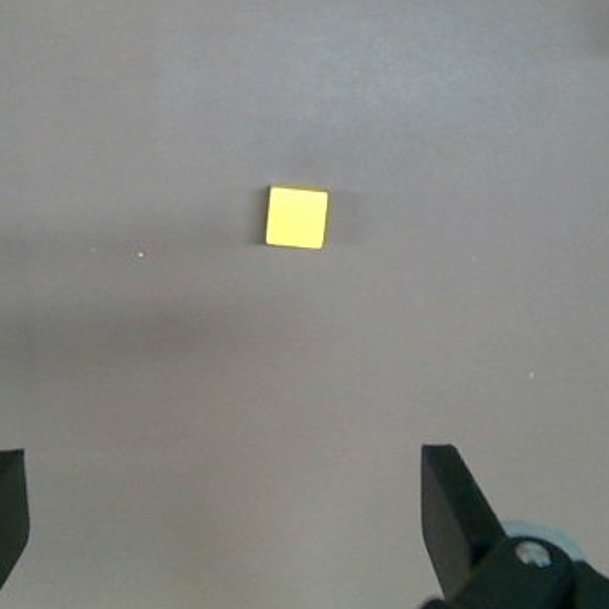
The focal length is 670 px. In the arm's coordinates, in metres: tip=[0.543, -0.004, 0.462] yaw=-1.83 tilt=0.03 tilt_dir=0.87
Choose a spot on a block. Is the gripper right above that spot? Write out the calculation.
Block: at (298, 218)
Spot straight below the gripper: (265, 228)
Offset right in the image ≈ 0.029 m
Offset up in the image ≈ 0.014 m
Image right, in the arm's axes = (cos(yaw), sin(yaw)) = (cos(-1.83), sin(-1.83)) = (-0.256, -0.967)
Image up, in the arm's axes = (-sin(yaw), cos(yaw)) = (0.967, -0.256)
Move = offset right × image right + offset up × image up = 0.029 × (-0.256, -0.967) + 0.014 × (0.967, -0.256) = (0.006, -0.032) m
New position = tip + move = (0.543, -0.004) + (0.006, -0.032) = (0.549, -0.036) m
Distance to move = √(0.006² + (-0.032)²) = 0.033 m
Lined up (within 0.02 m)? 0.033 ≥ 0.02, so no
